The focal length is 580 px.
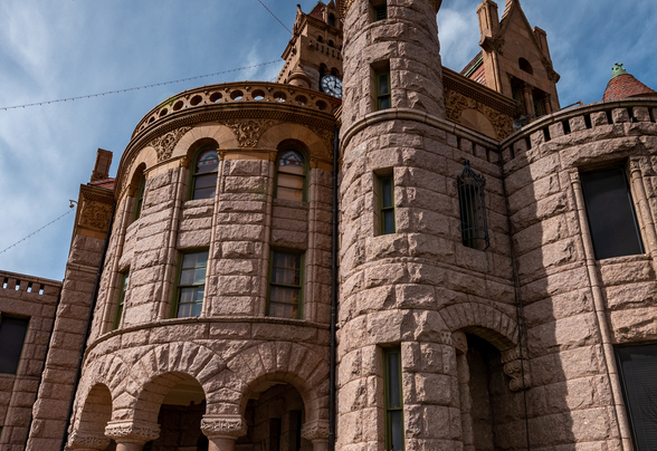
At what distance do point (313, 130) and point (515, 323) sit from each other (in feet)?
26.7

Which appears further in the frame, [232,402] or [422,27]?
[422,27]

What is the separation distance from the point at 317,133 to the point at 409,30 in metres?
3.82

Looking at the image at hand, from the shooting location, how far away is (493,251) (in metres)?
12.4

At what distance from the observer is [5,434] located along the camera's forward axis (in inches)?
716

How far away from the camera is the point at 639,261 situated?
35.3 feet

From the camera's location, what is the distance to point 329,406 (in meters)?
12.7

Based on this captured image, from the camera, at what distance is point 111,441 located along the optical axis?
654 inches

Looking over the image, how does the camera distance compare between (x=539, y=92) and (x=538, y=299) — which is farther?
(x=539, y=92)

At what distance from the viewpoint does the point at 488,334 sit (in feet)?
38.1

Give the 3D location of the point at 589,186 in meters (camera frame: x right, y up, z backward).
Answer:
(5.68, 0.84, -12.18)

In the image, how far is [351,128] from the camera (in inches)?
547

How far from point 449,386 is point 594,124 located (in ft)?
21.9

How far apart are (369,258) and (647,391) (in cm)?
578

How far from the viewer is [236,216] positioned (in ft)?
50.1

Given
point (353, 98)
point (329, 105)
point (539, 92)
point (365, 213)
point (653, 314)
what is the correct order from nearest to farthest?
1. point (653, 314)
2. point (365, 213)
3. point (353, 98)
4. point (329, 105)
5. point (539, 92)

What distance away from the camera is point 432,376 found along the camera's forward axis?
10205 millimetres

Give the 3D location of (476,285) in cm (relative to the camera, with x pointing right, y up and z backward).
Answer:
(309, -124, -1172)

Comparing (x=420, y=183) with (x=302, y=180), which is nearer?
(x=420, y=183)

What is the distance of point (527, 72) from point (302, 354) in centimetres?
1507

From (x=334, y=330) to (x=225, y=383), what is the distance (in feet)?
9.04

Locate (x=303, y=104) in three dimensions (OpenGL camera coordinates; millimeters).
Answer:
(-674, 3457, -17022)

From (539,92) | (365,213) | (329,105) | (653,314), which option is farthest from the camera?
(539,92)
